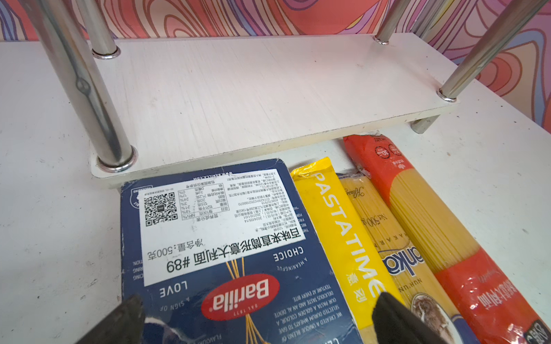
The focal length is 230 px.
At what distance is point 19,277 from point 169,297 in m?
0.158

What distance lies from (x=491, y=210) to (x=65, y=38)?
20.15 inches

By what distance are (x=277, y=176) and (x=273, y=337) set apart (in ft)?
0.377

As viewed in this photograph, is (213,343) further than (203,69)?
No

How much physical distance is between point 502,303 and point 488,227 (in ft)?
0.447

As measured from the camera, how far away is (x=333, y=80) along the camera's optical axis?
34.4 cm

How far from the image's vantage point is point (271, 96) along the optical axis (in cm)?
29.0

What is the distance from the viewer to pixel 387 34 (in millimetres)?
463

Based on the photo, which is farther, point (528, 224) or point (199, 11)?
point (199, 11)

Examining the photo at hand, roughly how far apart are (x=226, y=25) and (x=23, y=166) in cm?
44.4

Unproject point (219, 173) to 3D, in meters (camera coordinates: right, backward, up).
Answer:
(-0.048, -0.192, -0.001)

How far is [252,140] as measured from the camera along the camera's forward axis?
0.785ft

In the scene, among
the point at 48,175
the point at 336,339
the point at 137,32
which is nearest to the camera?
the point at 336,339

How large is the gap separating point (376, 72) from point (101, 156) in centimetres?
39.2

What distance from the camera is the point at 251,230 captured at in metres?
0.173

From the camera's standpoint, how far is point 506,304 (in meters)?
0.243

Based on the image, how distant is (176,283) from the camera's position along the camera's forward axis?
141 millimetres

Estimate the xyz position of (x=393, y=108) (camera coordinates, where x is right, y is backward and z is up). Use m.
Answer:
(0.161, -0.336, 0.082)

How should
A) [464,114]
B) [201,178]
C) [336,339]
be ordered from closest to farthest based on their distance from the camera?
[336,339], [201,178], [464,114]

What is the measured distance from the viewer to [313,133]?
0.879ft

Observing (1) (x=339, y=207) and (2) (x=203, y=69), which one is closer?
(1) (x=339, y=207)

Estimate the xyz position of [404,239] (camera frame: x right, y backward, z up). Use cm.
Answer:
(14.1, -26.7, -7.0)

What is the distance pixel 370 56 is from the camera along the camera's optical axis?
418mm
